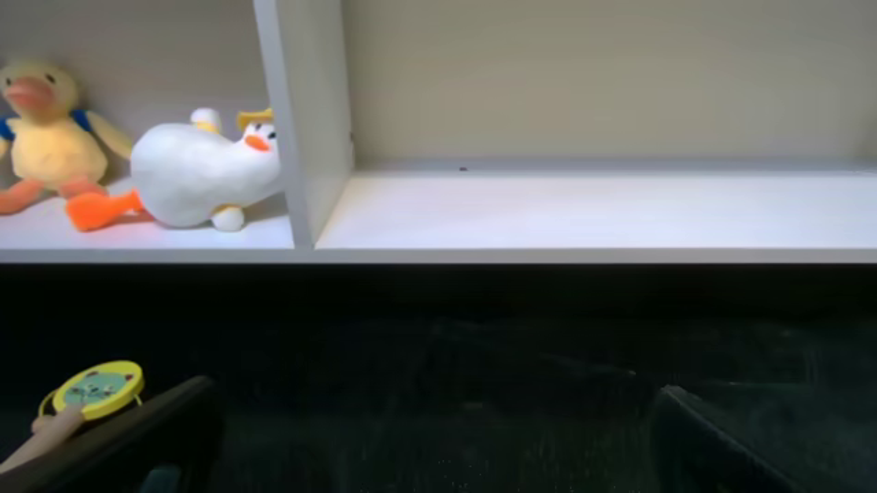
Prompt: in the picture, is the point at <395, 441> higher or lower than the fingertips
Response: Lower.

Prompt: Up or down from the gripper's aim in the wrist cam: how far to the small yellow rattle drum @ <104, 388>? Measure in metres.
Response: Down 0.144 metres.

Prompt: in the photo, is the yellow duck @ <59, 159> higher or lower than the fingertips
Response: Higher.

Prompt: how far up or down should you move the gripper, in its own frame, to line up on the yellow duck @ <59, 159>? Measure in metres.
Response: Down 0.038 metres.

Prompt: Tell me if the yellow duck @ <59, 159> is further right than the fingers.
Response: No.

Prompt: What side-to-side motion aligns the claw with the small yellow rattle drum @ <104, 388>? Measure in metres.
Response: Left 0.220 metres.

